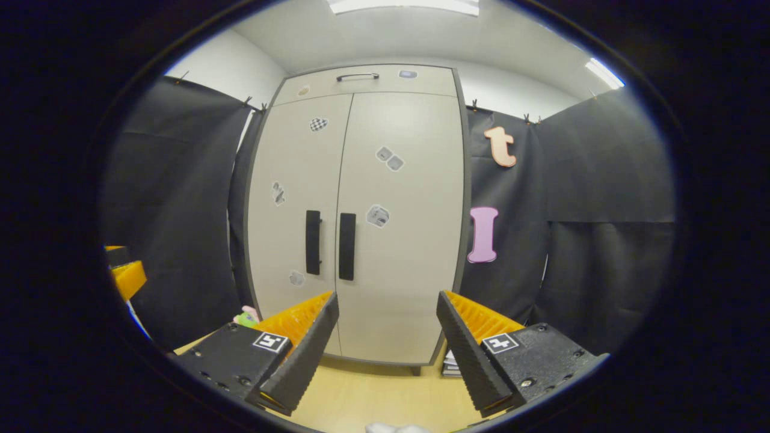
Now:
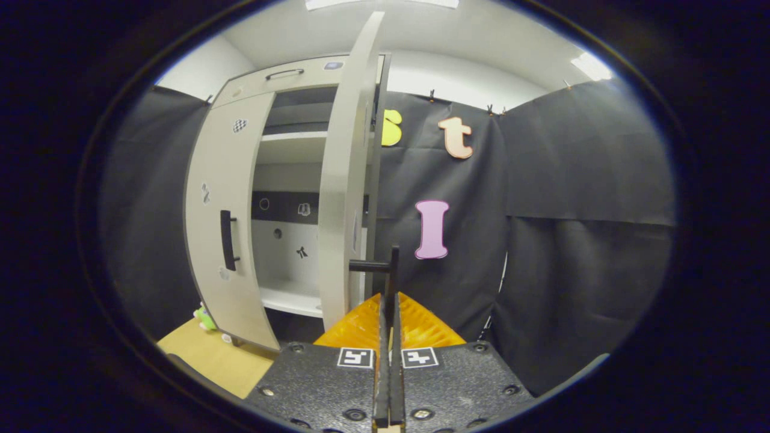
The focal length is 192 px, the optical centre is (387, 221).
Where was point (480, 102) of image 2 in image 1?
[518, 111]
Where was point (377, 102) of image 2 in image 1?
[459, 112]
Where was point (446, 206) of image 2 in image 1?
[496, 212]
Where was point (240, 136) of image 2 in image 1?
[321, 135]
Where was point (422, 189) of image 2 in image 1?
[474, 196]
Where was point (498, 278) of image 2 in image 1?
[538, 281]
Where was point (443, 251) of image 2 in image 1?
[492, 255]
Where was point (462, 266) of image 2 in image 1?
[508, 269]
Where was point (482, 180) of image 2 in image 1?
[525, 186]
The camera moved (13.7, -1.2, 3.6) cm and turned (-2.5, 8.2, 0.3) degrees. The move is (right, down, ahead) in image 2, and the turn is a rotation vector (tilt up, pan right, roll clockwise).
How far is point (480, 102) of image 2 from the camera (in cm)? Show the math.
In image 1: (518, 111)
Lens distortion: too large to triangulate
Depth ≈ 89.7 cm
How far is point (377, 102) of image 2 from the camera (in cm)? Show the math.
In image 1: (459, 112)
Lens distortion: too large to triangulate
Depth ≈ 32.2 cm
